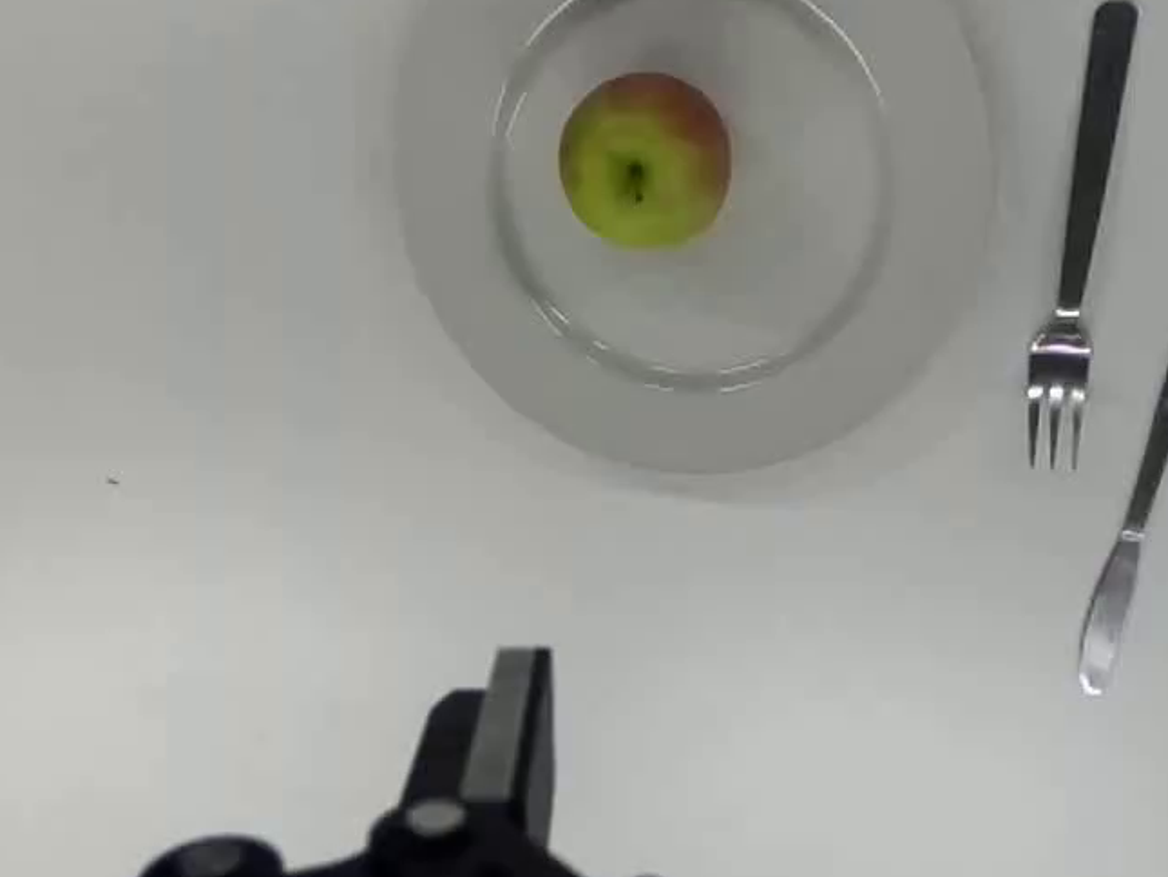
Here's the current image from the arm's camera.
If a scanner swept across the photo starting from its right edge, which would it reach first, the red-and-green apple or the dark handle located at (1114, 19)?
the dark handle
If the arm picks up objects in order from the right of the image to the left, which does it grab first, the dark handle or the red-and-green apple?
the dark handle
